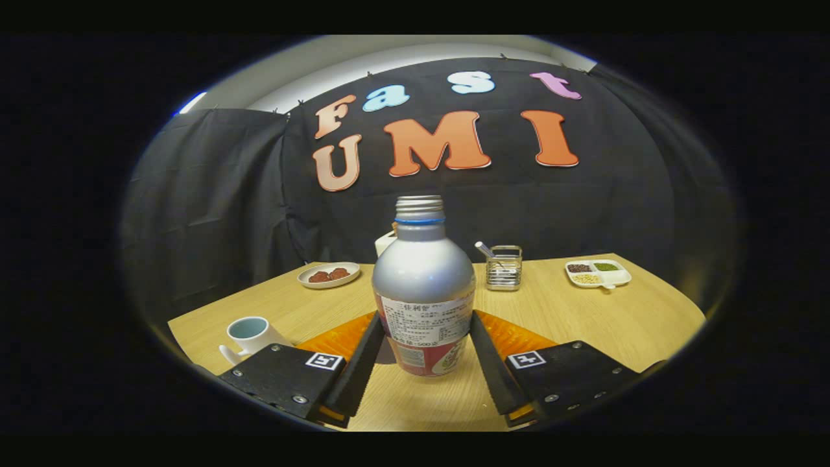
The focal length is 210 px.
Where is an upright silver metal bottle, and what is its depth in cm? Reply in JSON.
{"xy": [423, 285], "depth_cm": 10.5}
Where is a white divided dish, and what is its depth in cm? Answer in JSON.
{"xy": [598, 273], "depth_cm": 37.5}
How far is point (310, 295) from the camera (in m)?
0.526
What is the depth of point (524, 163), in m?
0.614
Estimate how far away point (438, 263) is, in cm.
11.0
